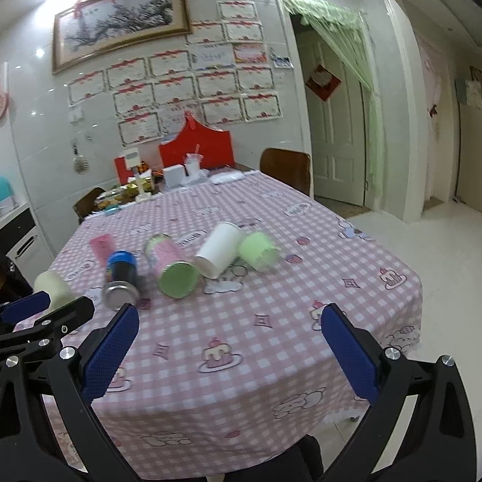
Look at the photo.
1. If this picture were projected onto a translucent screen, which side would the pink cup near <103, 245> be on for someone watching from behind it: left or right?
right
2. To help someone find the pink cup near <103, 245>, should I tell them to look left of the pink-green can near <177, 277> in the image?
yes
